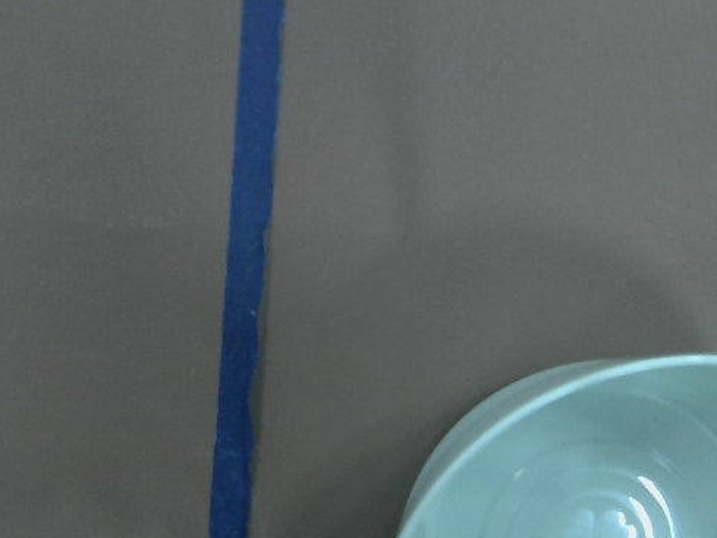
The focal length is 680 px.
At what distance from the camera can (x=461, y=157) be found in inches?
6.49

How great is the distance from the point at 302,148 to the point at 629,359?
0.096 m

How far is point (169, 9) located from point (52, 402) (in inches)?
3.90

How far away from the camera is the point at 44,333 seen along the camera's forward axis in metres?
0.165

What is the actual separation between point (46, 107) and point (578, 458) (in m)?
0.153

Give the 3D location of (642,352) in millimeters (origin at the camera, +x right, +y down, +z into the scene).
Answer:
(71, 21, 170)

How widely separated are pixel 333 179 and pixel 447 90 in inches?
1.35

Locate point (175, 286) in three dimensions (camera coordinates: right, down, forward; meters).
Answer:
(-0.045, 0.004, 0.165)

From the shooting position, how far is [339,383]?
16.8cm

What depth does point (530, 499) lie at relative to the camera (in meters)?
0.167

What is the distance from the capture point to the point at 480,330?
168mm

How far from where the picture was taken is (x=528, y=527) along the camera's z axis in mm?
167

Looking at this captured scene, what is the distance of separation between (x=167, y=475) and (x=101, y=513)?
0.020 meters

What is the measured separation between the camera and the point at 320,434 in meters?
0.169

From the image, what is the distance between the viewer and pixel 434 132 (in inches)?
6.46

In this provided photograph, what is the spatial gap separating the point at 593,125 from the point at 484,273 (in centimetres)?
4.3

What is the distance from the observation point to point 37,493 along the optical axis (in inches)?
6.63

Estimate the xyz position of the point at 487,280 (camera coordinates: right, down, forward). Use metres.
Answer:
(0.031, 0.003, 0.167)
